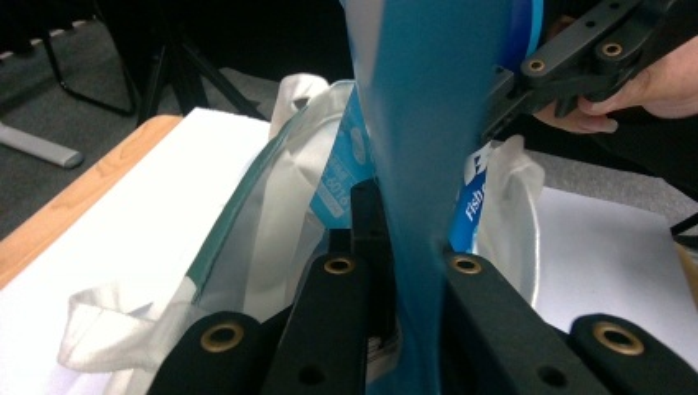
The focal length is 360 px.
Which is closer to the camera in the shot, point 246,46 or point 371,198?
point 371,198

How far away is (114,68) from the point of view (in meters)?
1.645

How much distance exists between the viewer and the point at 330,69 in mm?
1210

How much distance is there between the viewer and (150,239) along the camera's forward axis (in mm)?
298

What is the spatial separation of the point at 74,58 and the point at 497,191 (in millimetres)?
2144

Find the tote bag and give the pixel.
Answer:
(272, 204)

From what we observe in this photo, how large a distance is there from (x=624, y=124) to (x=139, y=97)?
57.25 inches

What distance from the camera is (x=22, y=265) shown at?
29.7cm

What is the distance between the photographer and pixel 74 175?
1.197 m

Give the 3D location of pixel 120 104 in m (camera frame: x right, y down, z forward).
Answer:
(-0.938, -0.384, 1.457)

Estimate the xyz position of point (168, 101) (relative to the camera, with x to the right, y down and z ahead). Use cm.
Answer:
(-71.0, -38.1, 140.0)

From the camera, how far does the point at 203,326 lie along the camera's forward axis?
60 millimetres

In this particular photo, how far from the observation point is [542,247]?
0.304 m

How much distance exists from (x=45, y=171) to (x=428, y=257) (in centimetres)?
154.2

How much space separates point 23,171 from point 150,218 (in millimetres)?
1284

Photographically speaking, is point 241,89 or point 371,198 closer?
point 371,198

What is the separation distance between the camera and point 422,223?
0.074 meters

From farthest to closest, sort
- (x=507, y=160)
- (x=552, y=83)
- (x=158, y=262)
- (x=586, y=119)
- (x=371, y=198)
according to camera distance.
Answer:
1. (x=158, y=262)
2. (x=507, y=160)
3. (x=586, y=119)
4. (x=552, y=83)
5. (x=371, y=198)

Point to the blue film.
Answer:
(428, 124)
